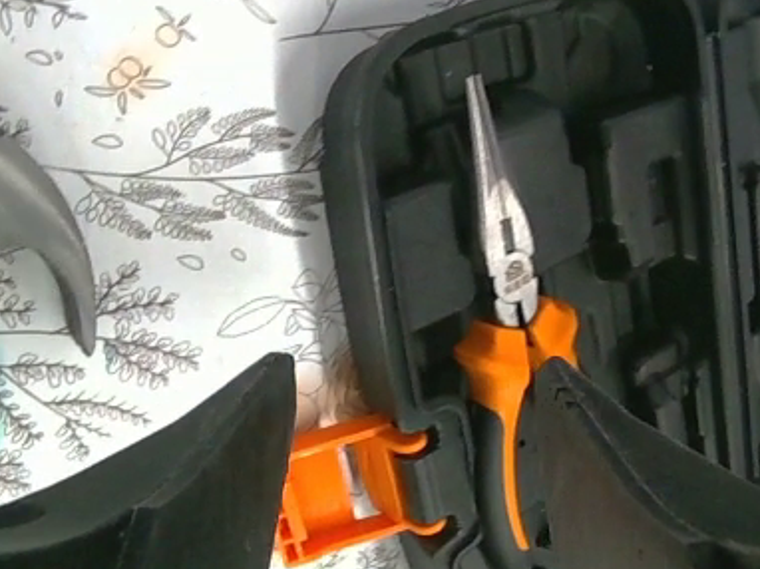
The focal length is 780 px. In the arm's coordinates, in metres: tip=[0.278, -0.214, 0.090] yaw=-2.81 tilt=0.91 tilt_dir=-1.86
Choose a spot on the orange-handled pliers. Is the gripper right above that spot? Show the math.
Orange-handled pliers: pixel (534, 331)
Where the gripper would land: (239, 296)
Offset right in the picture ≈ 0.077 m
Offset up in the picture ≈ -0.014 m
Picture right, in the arm's axes = (cos(yaw), sin(yaw)) = (cos(-2.81), sin(-2.81)) = (-0.946, -0.326)
Picture up, in the arm's axes = (-sin(yaw), cos(yaw)) = (0.326, -0.946)
Move = offset right × picture right + offset up × picture up = 0.077 × (-0.946, -0.326) + (-0.014) × (0.326, -0.946) = (-0.077, -0.012) m
Target = tip + move = (0.278, -0.214) + (-0.077, -0.012) = (0.201, -0.226) m
Length of the move = √((-0.077)² + (-0.012)²) = 0.078 m
Lined up (within 0.02 m)? 0.078 ≥ 0.02, so no
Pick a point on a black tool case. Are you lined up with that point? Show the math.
Black tool case: pixel (707, 126)
Where the gripper would land: (239, 296)
Offset right in the picture ≈ 0.157 m
Offset up in the picture ≈ 0.047 m
Picture right, in the arm's axes = (cos(yaw), sin(yaw)) = (cos(-2.81), sin(-2.81)) = (-0.946, -0.326)
Picture up, in the arm's axes = (-sin(yaw), cos(yaw)) = (0.326, -0.946)
Move = offset right × picture right + offset up × picture up = 0.157 × (-0.946, -0.326) + 0.047 × (0.326, -0.946) = (-0.133, -0.096) m
Target = tip + move = (0.278, -0.214) + (-0.133, -0.096) = (0.145, -0.310) m
Length of the move = √((-0.133)² + (-0.096)²) = 0.164 m
Lined up (within 0.02 m)? 0.164 ≥ 0.02, so no
